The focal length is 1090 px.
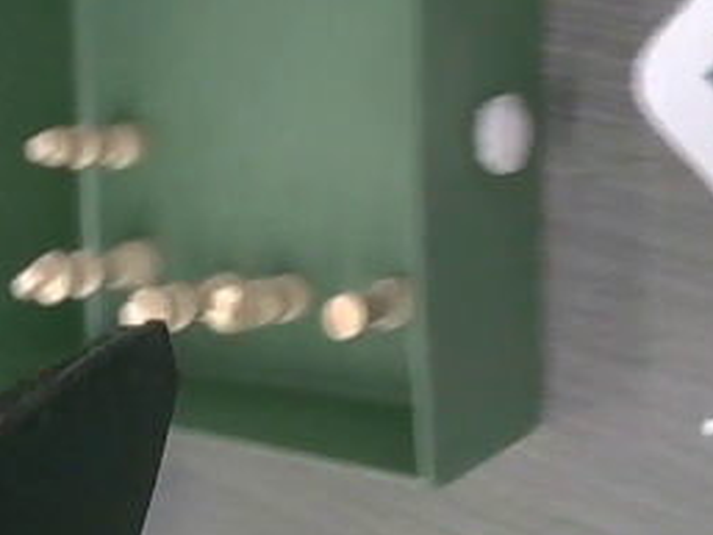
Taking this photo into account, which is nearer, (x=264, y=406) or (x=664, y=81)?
(x=664, y=81)

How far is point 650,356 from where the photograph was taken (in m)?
0.31

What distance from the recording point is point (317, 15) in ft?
1.18

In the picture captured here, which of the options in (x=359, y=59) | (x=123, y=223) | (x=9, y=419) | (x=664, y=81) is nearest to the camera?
(x=9, y=419)

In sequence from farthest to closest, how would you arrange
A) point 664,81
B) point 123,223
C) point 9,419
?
1. point 123,223
2. point 664,81
3. point 9,419

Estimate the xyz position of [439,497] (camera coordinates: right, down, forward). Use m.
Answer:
(0.028, 0.075, 0.356)

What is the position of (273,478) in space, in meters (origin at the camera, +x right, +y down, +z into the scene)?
(-0.028, 0.075, 0.394)

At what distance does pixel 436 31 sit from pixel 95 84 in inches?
7.55

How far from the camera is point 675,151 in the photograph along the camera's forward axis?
0.30 metres

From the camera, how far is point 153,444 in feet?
0.50

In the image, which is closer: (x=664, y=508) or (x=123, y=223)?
(x=664, y=508)

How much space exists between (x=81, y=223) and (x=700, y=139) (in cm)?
24.2

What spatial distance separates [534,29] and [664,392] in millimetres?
112

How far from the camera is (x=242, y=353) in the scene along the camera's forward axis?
393mm

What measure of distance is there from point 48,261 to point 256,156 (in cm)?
7.7

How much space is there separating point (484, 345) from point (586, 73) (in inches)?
3.35

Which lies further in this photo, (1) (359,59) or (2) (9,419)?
(1) (359,59)

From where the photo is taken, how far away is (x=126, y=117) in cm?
41.4

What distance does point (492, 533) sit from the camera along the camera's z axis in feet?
1.14

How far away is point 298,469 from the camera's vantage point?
1.271 feet

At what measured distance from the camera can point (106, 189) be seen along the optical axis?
423mm

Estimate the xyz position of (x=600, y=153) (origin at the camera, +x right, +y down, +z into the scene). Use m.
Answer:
(0.071, -0.033, 0.311)

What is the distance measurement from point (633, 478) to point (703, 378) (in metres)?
0.04
